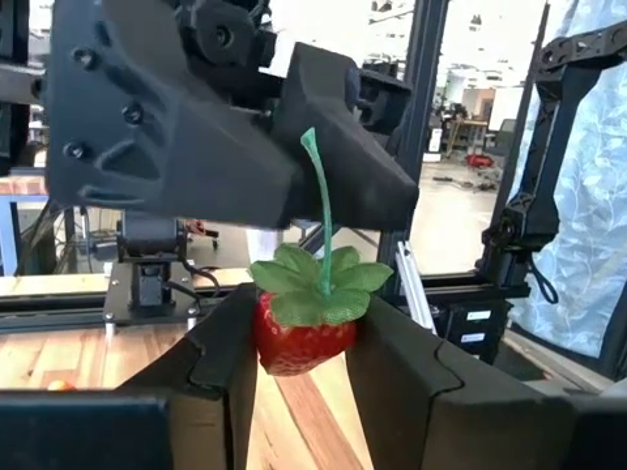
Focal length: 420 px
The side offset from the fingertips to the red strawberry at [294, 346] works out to 0.1 inches left.
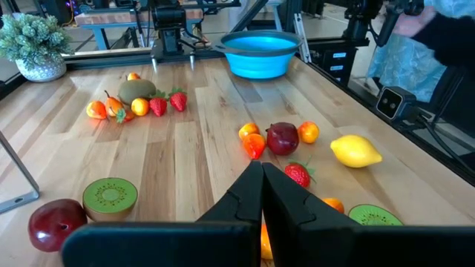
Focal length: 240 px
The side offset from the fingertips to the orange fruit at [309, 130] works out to 3.8 inches right.
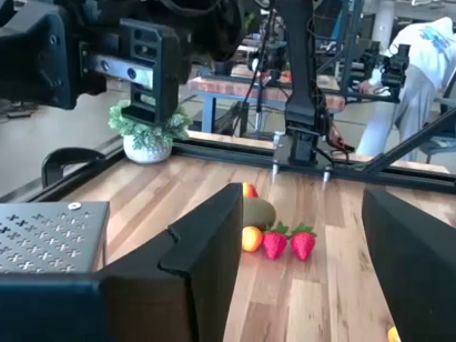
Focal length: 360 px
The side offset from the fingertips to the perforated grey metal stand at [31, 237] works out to 6.8 inches left.
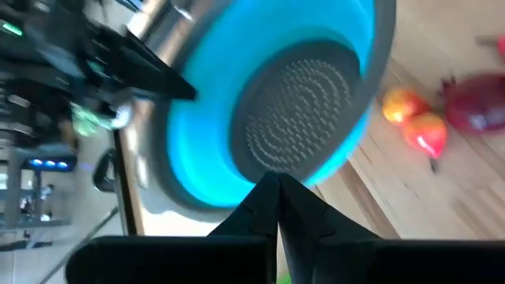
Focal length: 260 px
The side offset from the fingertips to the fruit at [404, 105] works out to 4.8 inches right.
